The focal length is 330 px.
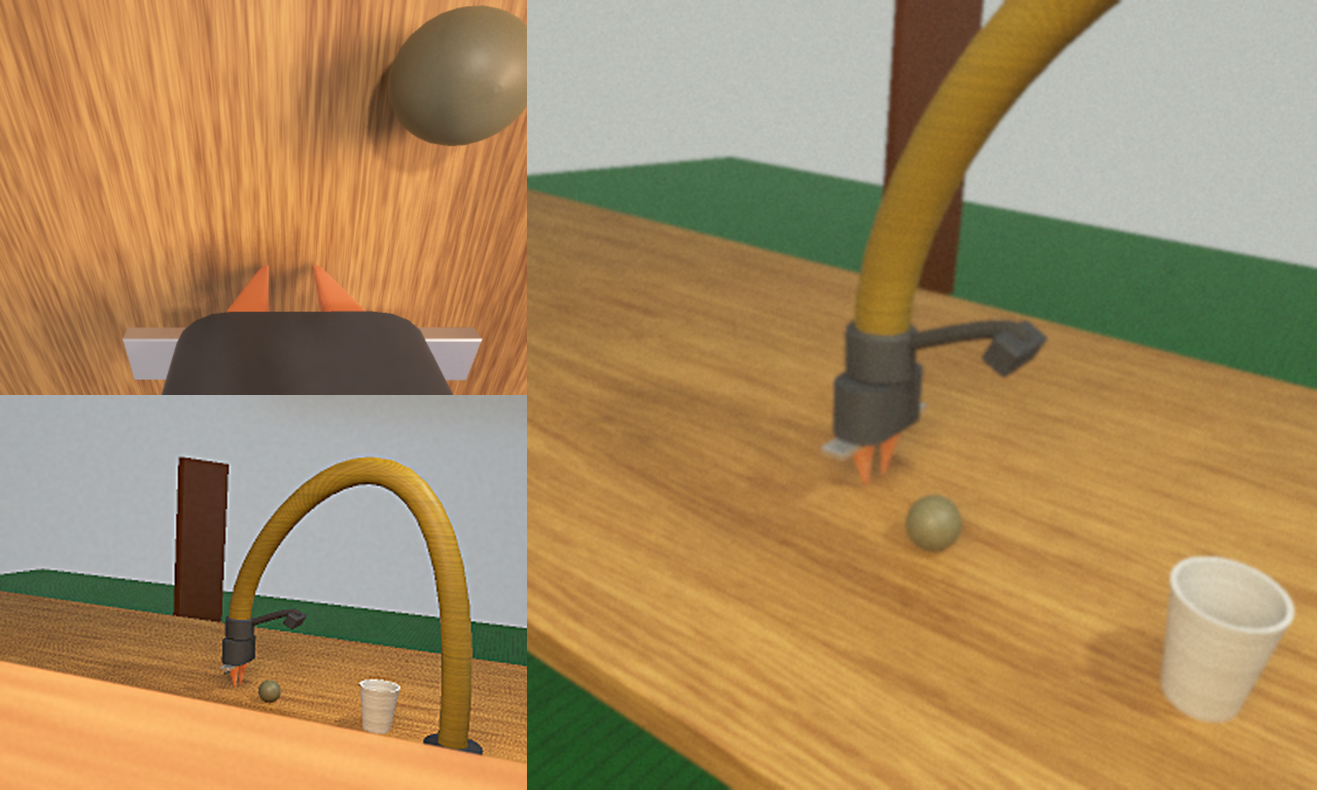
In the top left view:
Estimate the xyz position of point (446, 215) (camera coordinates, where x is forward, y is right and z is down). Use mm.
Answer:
(156, 85, 8)

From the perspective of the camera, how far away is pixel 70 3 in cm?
12.1

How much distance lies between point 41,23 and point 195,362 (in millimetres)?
132

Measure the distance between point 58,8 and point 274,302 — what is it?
0.16m

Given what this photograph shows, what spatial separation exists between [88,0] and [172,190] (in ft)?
0.26

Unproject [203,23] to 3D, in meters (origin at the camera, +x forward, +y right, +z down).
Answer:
(0.123, -0.022, -0.064)

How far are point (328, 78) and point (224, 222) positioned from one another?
0.08m

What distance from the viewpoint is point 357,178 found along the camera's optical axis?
14.8 centimetres

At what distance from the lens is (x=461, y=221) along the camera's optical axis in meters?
0.16

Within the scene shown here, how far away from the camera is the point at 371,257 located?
166 millimetres

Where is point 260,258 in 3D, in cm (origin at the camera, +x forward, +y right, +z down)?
(16.8, -0.1, 3.1)

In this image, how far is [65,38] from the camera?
126 millimetres

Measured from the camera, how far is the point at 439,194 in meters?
0.15

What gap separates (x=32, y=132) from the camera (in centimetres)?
14.2

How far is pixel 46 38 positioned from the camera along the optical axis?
0.414 feet

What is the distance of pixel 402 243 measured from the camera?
16.2cm

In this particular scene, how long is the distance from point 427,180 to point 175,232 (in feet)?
0.39
